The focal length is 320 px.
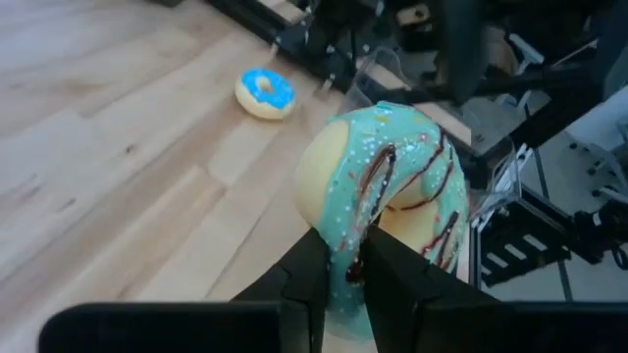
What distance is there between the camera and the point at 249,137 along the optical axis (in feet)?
1.30

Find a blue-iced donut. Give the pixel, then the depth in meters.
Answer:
(265, 92), 0.422 meters

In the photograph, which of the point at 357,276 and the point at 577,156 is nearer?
the point at 357,276

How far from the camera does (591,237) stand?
56.7 centimetres

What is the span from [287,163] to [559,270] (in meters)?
2.54

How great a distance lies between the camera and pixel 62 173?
276mm

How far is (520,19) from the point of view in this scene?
0.18 m

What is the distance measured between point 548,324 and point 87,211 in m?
0.32

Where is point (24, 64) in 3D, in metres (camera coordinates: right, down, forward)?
(-0.298, -0.118, 0.321)

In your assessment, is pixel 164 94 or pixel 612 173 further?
pixel 612 173

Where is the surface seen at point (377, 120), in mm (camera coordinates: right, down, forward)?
(19, -19, 101)

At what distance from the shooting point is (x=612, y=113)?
138.50 inches

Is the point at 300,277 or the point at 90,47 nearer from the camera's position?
the point at 300,277

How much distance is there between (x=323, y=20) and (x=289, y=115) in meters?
0.17

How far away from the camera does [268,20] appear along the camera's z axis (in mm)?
561

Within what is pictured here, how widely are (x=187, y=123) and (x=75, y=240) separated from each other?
0.562 feet

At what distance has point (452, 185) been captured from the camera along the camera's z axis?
0.385 feet

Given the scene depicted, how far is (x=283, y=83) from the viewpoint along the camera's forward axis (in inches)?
17.69
